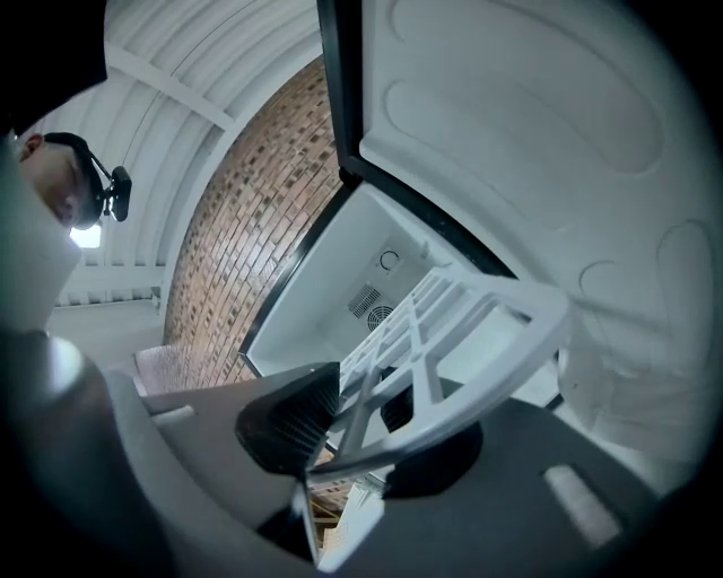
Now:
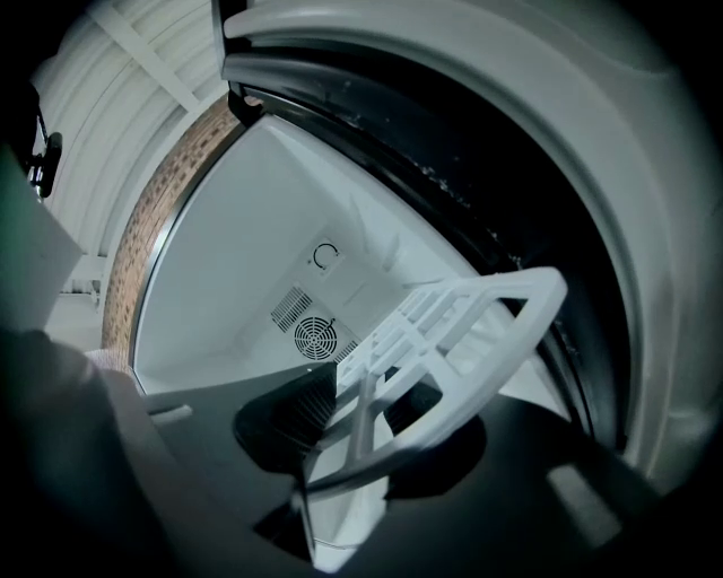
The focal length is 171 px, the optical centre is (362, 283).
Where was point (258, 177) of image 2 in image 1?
[357, 220]
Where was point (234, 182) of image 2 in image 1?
[344, 225]
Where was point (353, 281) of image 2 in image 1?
[411, 279]
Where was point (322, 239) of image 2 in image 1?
[386, 248]
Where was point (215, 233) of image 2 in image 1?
[329, 256]
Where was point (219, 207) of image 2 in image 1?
[335, 240]
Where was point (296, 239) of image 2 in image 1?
[369, 250]
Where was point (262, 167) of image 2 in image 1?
[360, 214]
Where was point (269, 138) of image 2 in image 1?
[367, 197]
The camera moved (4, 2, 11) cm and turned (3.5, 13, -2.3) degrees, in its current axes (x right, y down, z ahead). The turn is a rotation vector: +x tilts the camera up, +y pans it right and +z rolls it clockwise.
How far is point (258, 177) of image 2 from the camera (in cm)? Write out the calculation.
In image 1: (357, 220)
Lens distortion: too large to triangulate
Depth ≈ 13.3 cm
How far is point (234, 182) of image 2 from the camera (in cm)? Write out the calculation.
In image 1: (344, 225)
Lens distortion: too large to triangulate
Depth ≈ 11.9 cm
